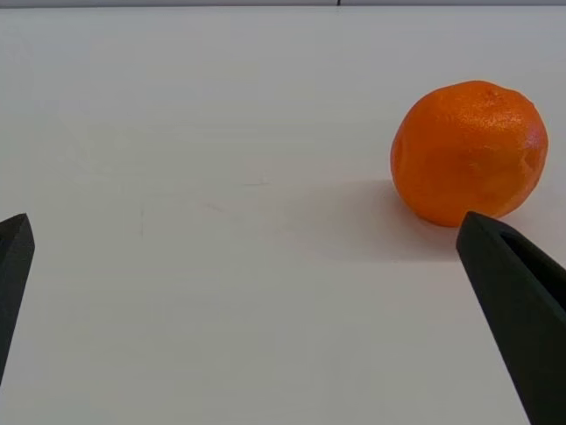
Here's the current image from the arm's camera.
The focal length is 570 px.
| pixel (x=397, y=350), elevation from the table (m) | 0.000 |
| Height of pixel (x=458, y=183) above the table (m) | 0.041 |
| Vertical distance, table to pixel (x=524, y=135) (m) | 0.065 |
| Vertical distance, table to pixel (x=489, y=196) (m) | 0.036 |
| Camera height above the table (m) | 0.201 |
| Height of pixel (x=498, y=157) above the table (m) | 0.056 |
